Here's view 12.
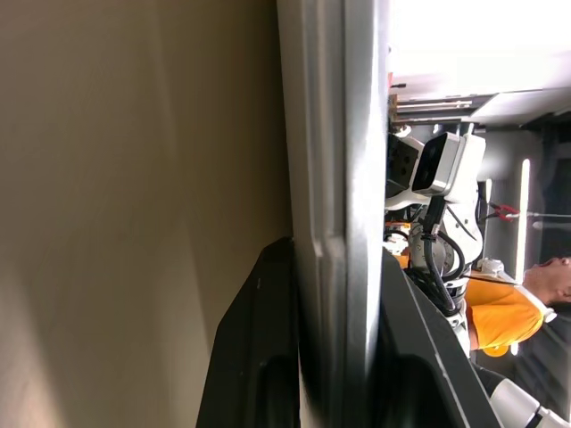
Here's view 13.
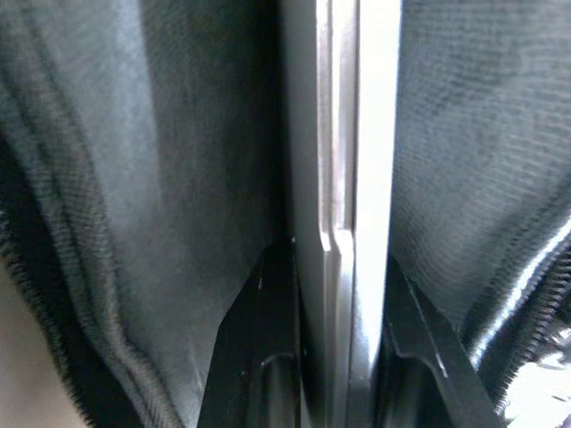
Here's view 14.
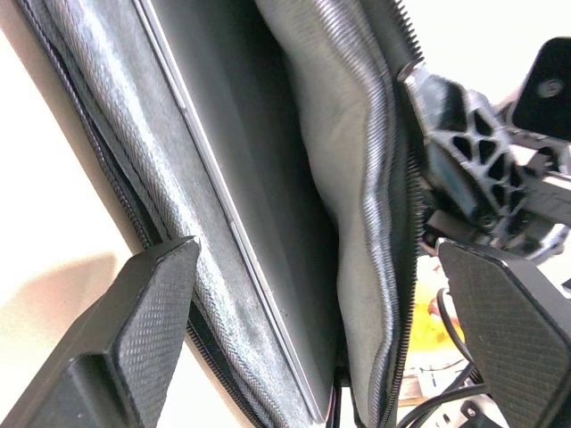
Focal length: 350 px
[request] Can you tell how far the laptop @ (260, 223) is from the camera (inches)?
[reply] About 5.5 inches.
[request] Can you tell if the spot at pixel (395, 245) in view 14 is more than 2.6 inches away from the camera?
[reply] Yes.
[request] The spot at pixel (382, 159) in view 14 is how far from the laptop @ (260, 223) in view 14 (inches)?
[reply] About 2.4 inches.
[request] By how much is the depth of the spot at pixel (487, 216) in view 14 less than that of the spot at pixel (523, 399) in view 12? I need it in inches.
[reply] 10.6 inches.
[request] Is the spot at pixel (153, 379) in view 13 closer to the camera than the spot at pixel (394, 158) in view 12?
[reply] Yes.
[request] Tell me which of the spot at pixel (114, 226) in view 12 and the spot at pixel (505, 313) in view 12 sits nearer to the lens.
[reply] The spot at pixel (114, 226) in view 12.
